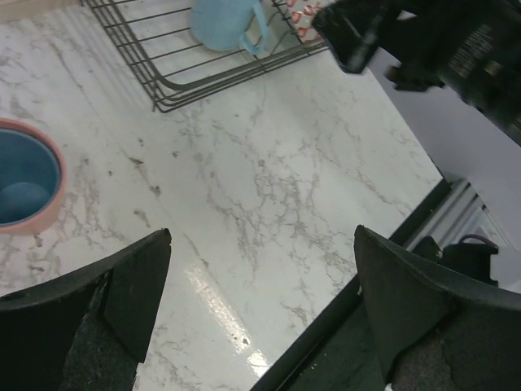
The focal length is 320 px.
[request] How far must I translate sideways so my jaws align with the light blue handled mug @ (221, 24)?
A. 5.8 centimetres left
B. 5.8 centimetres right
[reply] A.
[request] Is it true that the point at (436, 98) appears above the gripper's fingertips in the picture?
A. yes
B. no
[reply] A.
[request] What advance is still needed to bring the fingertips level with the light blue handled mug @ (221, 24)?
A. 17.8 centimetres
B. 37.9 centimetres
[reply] B.
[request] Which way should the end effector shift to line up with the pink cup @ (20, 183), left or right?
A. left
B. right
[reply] A.
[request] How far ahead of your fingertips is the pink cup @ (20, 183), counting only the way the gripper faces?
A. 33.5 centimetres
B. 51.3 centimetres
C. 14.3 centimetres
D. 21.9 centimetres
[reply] C.
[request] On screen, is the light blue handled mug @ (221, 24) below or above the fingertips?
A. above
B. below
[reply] A.
